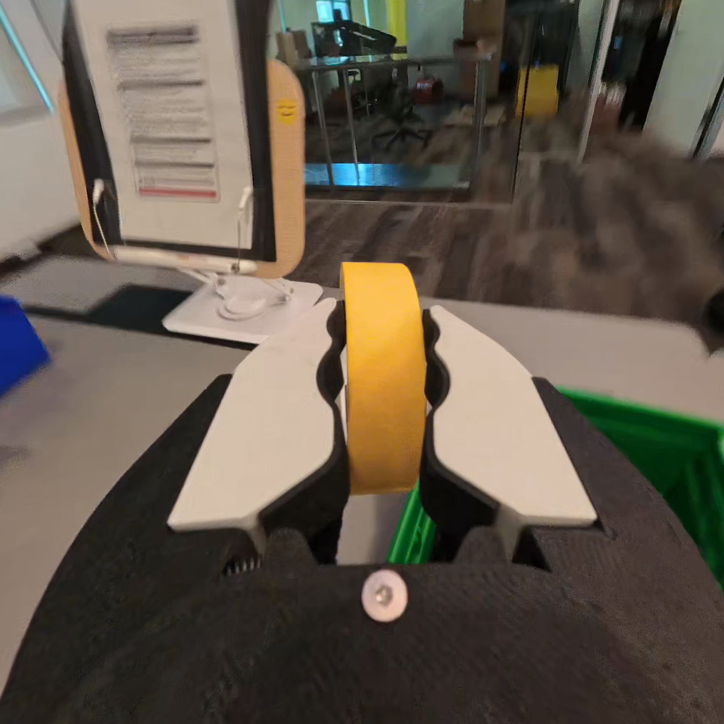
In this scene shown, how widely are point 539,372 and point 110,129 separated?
61.1 centimetres

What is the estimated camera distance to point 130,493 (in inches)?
2.87

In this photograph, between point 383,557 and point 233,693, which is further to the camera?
point 383,557

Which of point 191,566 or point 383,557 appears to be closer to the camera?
point 191,566

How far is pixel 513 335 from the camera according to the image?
0.527 meters

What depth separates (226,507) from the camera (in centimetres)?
7.0

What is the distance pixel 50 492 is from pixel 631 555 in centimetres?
53.9

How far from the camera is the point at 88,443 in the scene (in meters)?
0.486

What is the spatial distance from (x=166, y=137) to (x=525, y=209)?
2.593 m

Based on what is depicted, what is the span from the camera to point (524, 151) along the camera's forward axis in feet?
11.458

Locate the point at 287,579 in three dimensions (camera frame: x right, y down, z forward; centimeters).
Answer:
(-1.0, 2.9, 5.6)

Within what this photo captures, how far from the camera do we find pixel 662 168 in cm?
279.0

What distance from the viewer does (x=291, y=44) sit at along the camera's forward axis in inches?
128.58

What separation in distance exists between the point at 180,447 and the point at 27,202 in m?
3.645

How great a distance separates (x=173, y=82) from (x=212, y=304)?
1.074 ft

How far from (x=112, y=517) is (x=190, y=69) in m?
0.501

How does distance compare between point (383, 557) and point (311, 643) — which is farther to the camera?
point (383, 557)

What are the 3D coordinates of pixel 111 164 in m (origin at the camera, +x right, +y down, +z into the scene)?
(-0.315, -0.254, 0.494)

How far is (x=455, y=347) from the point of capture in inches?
4.01

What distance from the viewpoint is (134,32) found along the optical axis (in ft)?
1.341

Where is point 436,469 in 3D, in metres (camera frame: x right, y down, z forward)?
(0.014, 0.019, 0.073)
